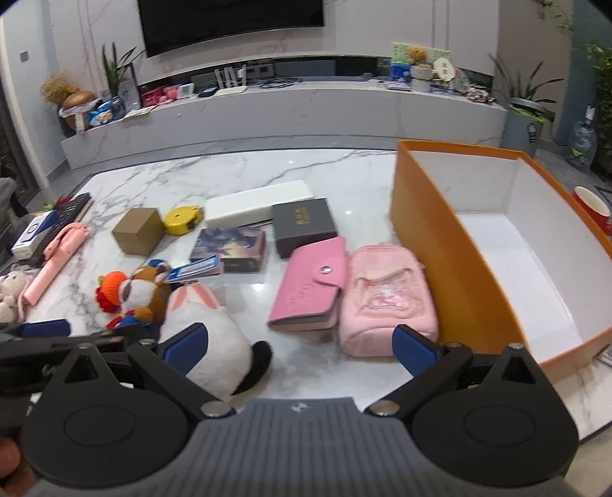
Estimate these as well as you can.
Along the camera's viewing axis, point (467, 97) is 56.4 in out.
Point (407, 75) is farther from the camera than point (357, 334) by 49.8 in.
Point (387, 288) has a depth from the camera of 10.5 in.
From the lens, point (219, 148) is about 65.5 in away.
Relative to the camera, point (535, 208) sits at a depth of 12.4 in.
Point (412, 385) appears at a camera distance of 2.6 in.
